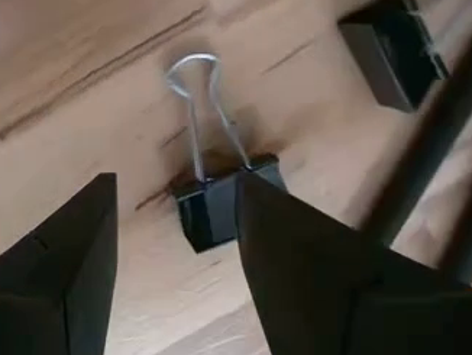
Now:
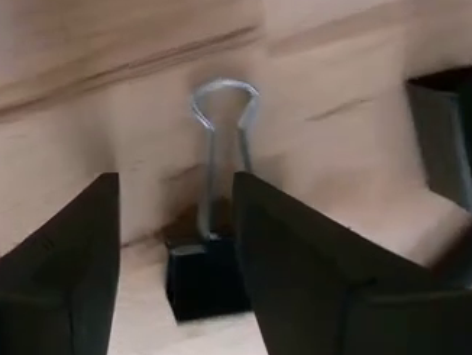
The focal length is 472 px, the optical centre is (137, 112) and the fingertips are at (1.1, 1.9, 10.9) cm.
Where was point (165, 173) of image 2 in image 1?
[160, 141]
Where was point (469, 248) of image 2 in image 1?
[424, 143]
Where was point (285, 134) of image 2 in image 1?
[249, 87]
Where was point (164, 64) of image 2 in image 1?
[139, 53]
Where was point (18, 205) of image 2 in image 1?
[51, 190]
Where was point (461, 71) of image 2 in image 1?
[379, 3]
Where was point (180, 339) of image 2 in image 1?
[203, 268]
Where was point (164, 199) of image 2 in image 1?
[164, 161]
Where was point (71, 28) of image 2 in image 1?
[64, 41]
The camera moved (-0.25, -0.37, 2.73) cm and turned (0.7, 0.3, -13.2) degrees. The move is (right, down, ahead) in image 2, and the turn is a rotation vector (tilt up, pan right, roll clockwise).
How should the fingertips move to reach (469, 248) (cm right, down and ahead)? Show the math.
Same point in image 1: (424, 143)
Lens distortion: small
With the camera's turn undone = (424, 143) rotated by (-0.7, -0.3, 13.2) degrees = (406, 213)
Shift in x = 406 - 469 = -63 px
Pixels from centre = 406 - 137 = 269 px
Depth = (focal length × move right - pixels from centre × move ahead) / shift = (472 × (-0.25) - 269 × 2.73) / (-63) = (-118 - 734.37) / (-63) = -852.37 / (-63) = 13.5 cm
Right of the camera = (x - centre x) × depth / focal length = (469 - 137) × 13.5 / 472 = 9.5 cm
Down from the camera = (y - centre y) × depth / focal length = (248 - 112) × 13.5 / 472 = 3.9 cm
From the fingertips = (right, down, depth) - fingertips = (9.5, 3.9, 13.5) - (1.1, 1.9, 10.9) = (8.4, 2.0, 2.6) cm
Between the fingers? no
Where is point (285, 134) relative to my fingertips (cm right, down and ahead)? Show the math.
Same point in image 1: (249, 87)
Lens distortion: small
With the camera's turn undone = (249, 87) rotated by (-0.7, -0.3, 13.2) degrees = (248, 119)
Shift in x = 248 - 285 = -37 px
Pixels from centre = 248 - 137 = 111 px
Depth = (focal length × move right - pixels from centre × move ahead) / shift = (472 × (-0.25) - 111 × 2.73) / (-37) = (-118 - 303.03) / (-37) = -421.03 / (-37) = 11.4 cm
Right of the camera = (x - centre x) × depth / focal length = (285 - 137) × 11.4 / 472 = 3.6 cm
Down from the camera = (y - centre y) × depth / focal length = (134 - 112) × 11.4 / 472 = 0.5 cm
From the fingertips = (right, down, depth) - fingertips = (3.6, 0.5, 11.4) - (1.1, 1.9, 10.9) = (2.5, -1.4, 0.5) cm
Between the fingers? maybe
